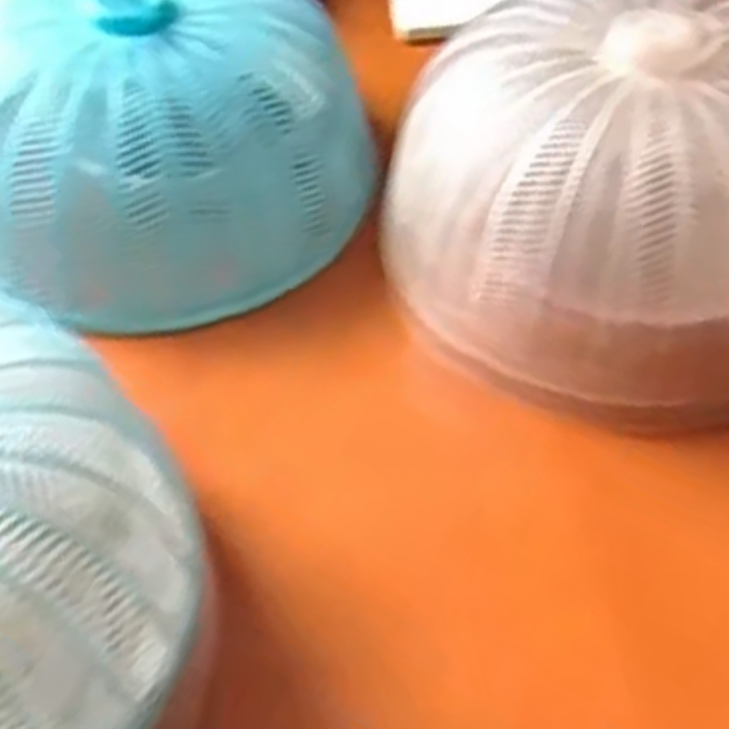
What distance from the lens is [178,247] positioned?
647mm

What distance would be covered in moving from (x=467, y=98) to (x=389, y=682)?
0.27 meters

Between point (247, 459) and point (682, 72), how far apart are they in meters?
0.27

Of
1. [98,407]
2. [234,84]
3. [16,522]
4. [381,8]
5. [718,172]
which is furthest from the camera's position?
[381,8]

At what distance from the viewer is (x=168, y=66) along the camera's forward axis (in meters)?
0.65

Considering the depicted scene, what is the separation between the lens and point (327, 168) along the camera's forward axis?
680 millimetres

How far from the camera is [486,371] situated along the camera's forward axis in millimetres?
637

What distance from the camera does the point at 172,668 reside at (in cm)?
50.7

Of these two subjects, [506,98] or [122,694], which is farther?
[506,98]

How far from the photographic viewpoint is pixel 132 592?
0.49m

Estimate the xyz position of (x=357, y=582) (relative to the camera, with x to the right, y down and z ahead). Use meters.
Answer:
(-0.003, 0.093, 0.592)

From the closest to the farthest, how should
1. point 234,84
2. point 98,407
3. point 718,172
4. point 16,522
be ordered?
point 16,522 → point 98,407 → point 718,172 → point 234,84

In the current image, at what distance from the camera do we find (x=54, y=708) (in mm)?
464

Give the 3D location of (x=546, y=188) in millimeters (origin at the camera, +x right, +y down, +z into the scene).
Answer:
(79, -77, 584)

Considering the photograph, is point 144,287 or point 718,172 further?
point 144,287

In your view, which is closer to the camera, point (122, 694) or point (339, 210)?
point (122, 694)

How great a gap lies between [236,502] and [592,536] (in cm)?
15.9

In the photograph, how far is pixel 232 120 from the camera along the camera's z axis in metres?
0.64

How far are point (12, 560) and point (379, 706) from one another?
0.581 feet

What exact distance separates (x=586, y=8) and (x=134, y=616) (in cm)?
35.6

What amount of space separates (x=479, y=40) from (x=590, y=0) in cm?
5.8

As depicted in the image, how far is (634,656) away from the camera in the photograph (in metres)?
0.57

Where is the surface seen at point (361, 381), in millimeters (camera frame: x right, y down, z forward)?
(-1, 8, 653)
